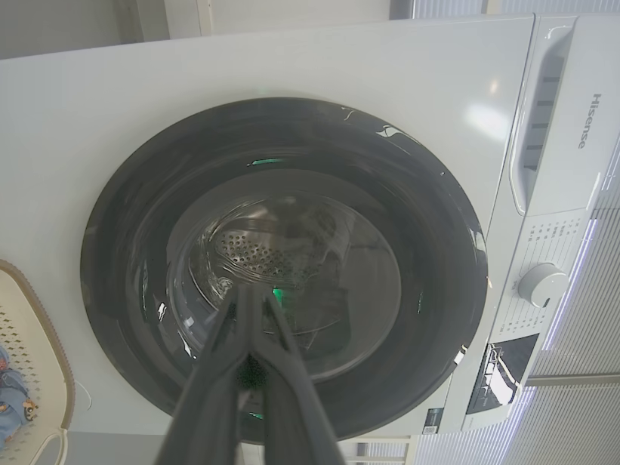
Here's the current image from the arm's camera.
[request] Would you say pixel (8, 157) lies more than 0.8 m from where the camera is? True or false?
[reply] false
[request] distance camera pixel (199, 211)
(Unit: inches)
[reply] roughly 16.5 in
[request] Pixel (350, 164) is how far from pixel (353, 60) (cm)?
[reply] roughly 9.7 cm
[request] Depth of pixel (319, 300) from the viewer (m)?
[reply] roughly 0.528 m
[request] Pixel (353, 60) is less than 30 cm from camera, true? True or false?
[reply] false
